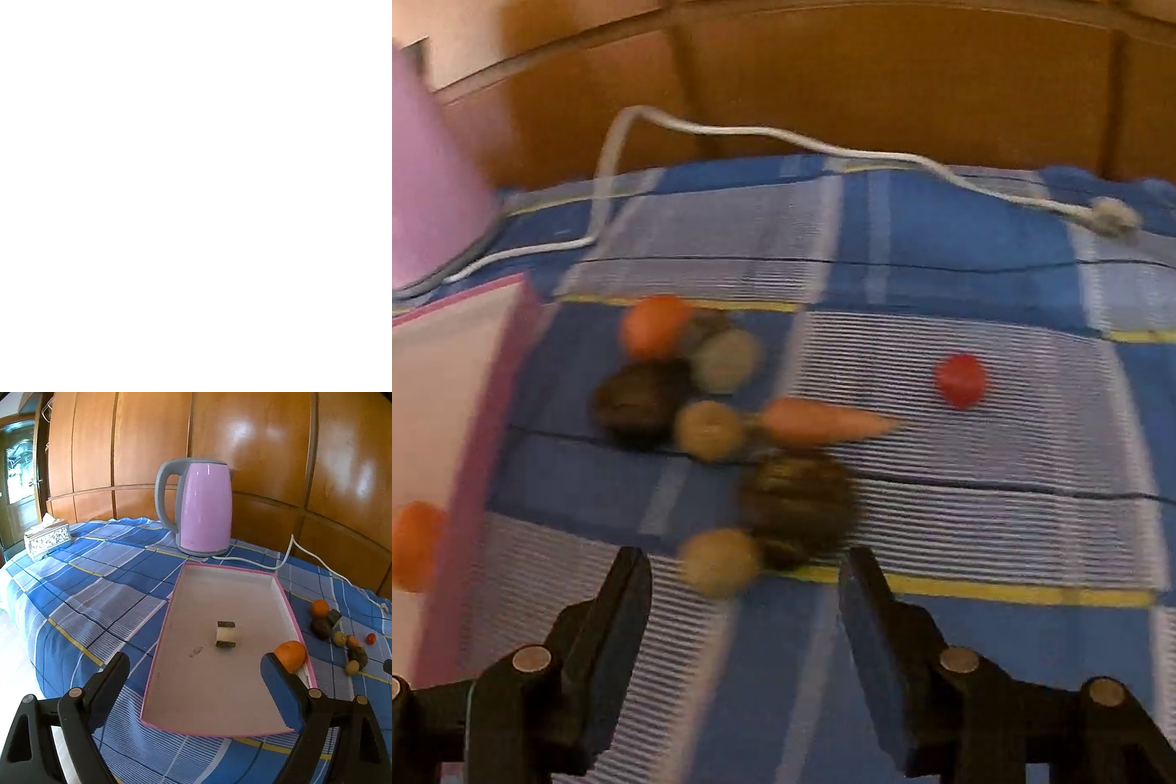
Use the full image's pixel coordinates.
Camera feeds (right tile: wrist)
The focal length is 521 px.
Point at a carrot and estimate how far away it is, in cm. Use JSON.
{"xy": [823, 419], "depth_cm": 21.5}
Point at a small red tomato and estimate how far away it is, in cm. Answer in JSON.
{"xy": [961, 378], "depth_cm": 21.2}
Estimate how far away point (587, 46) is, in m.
0.385
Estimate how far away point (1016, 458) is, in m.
0.199
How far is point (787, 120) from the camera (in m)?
0.410
